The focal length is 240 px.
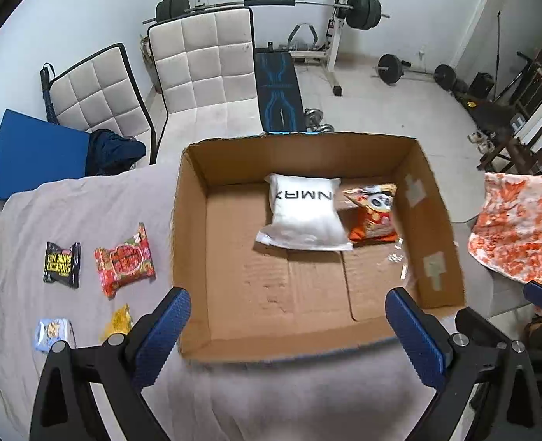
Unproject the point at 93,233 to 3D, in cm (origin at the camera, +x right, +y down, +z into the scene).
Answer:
(-34.3, 2.6, 36.3)

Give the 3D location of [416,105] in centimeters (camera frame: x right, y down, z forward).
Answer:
(126.2, -101.7, 162.4)

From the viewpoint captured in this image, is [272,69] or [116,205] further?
[272,69]

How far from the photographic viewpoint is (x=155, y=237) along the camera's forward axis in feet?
1.19

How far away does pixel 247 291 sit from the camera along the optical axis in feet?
1.09

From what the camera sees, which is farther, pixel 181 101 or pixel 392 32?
pixel 392 32

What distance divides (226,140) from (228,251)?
16.2 cm

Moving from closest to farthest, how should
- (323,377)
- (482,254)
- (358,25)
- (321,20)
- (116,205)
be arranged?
(323,377) → (116,205) → (482,254) → (358,25) → (321,20)

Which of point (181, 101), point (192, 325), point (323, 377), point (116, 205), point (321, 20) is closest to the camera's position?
point (192, 325)

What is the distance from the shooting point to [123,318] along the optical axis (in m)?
0.29

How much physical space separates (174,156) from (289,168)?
627 mm

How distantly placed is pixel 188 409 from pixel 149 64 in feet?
6.95

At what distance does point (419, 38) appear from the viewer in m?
1.48

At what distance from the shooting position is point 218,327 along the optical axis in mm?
305

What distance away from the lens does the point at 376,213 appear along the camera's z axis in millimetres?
305

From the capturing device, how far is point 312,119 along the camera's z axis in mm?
1356

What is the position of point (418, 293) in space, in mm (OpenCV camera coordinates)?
(235, 119, 317)

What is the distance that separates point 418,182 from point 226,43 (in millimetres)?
828

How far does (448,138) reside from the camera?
4.840 feet

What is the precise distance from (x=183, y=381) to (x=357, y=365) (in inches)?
10.23

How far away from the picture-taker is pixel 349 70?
178.1 centimetres

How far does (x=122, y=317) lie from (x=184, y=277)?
0.16 meters

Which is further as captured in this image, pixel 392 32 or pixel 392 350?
pixel 392 32
